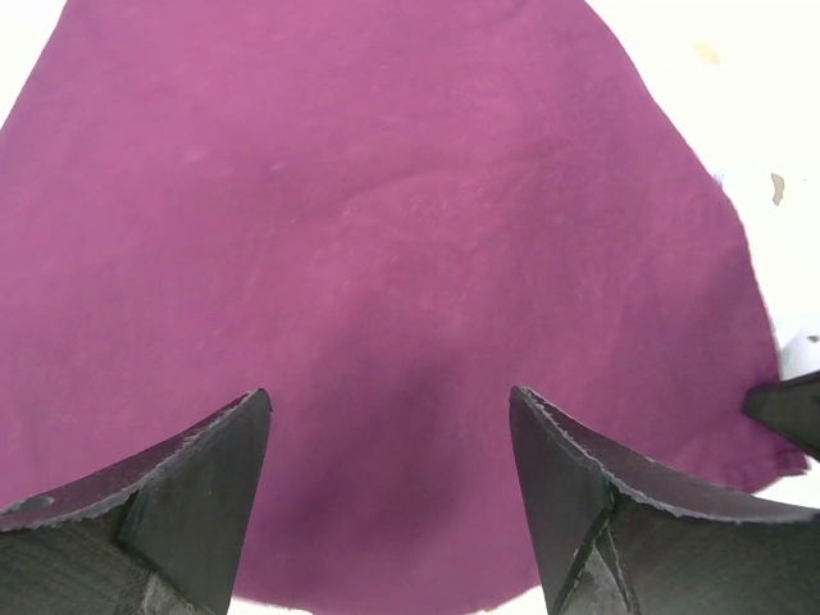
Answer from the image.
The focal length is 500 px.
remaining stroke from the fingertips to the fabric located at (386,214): 4.4 in
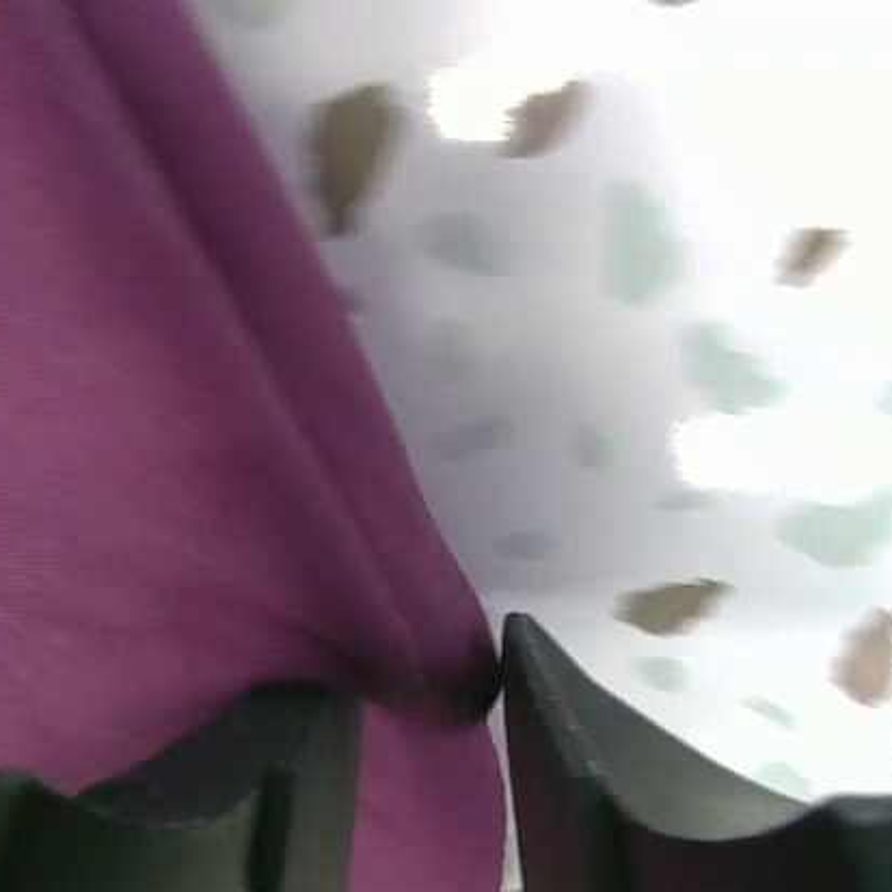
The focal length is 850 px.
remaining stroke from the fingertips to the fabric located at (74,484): 0.7 in
